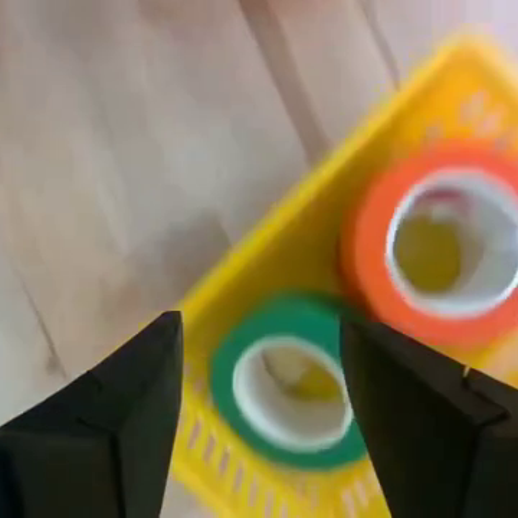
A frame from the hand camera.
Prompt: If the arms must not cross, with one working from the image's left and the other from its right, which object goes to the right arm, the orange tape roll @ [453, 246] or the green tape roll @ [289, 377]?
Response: the orange tape roll

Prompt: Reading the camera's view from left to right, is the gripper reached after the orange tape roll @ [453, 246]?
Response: no

